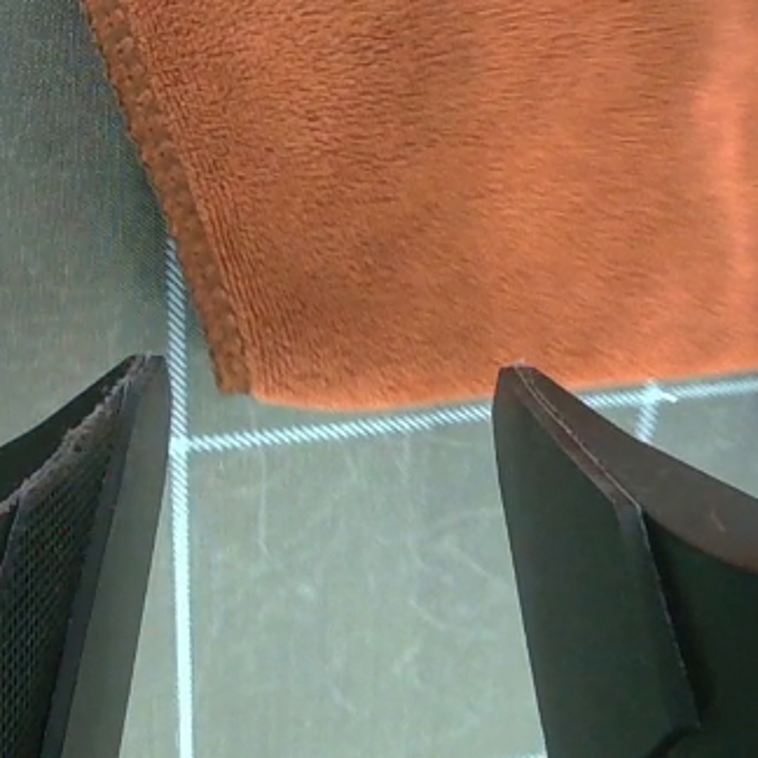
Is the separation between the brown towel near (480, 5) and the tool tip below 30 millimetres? Nope.
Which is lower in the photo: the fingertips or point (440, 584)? Point (440, 584).
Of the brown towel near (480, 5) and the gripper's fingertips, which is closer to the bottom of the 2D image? The gripper's fingertips.
